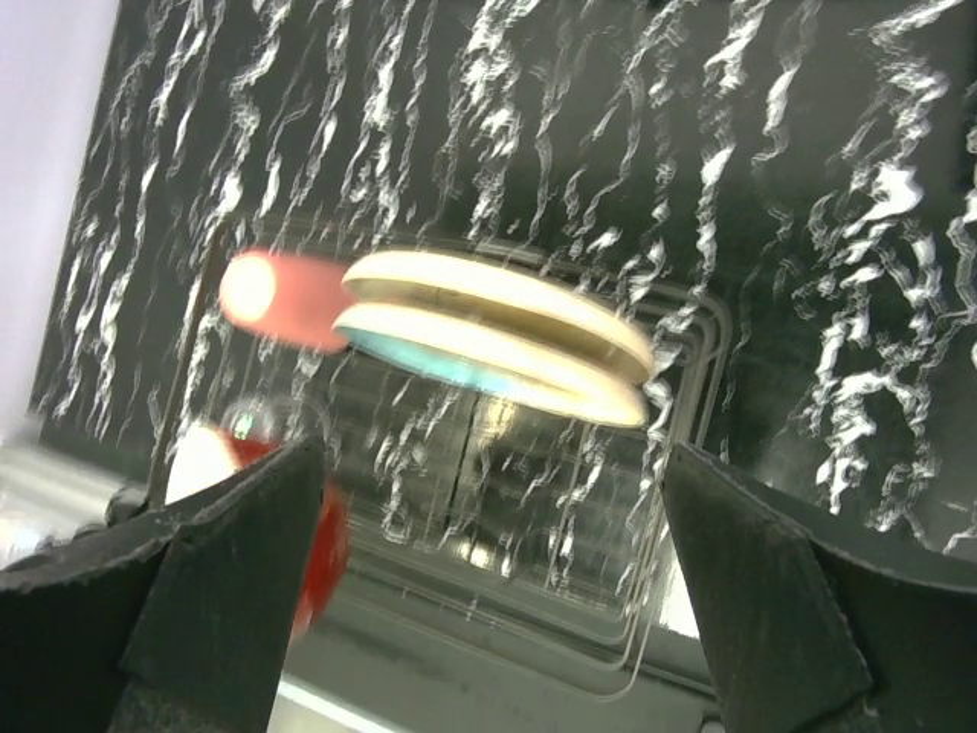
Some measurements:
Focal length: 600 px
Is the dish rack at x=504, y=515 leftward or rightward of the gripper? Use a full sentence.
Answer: The lateral correction needed for the dish rack at x=504, y=515 is to the right.
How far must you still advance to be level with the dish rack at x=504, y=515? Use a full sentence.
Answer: Moving straight along its axis, the tool tip reaches the level of the dish rack at x=504, y=515 after 15.1 cm.
